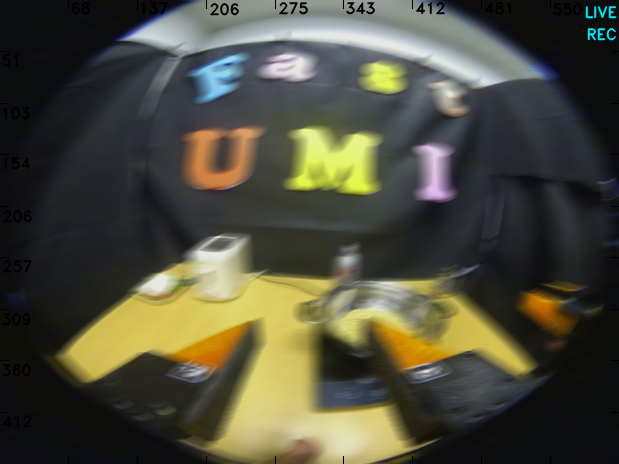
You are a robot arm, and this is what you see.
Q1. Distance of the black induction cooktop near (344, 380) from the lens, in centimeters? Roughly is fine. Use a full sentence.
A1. Relative to the camera, the black induction cooktop near (344, 380) sits at a depth of 24 cm.

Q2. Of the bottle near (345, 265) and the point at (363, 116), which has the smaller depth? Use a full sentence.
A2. When the bottle near (345, 265) and the point at (363, 116) are compared by distance to the camera, the closer is the bottle near (345, 265).

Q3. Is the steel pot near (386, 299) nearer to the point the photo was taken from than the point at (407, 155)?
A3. yes

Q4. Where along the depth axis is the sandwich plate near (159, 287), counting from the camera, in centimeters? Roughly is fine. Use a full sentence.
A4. The sandwich plate near (159, 287) sits 47 cm from the camera.

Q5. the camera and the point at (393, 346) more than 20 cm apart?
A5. no

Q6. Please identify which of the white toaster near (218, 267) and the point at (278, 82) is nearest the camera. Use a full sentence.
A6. Of the white toaster near (218, 267) and the point at (278, 82), the lower depth value goes to the white toaster near (218, 267).

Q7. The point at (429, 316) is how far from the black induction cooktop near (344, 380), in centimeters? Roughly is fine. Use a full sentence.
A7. As the crow flies, the black induction cooktop near (344, 380) to the point at (429, 316) is 23 cm.

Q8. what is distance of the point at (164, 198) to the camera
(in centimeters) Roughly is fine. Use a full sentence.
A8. The camera is separated from the point at (164, 198) by 73 cm.

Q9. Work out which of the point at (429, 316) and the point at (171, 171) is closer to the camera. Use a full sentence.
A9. Looking at the point at (429, 316) and the point at (171, 171), the camera sits closer to the point at (429, 316).

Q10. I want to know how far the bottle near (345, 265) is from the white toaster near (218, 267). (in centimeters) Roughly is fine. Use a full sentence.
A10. A string stretched from the bottle near (345, 265) to the white toaster near (218, 267) would measure 34 cm.

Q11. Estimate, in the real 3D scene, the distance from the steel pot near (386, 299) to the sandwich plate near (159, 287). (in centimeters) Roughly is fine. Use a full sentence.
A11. The distance of the steel pot near (386, 299) from the sandwich plate near (159, 287) is about 62 cm.

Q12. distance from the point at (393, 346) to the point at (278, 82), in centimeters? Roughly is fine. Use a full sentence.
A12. A straight line from the point at (393, 346) to the point at (278, 82) would be 104 cm long.

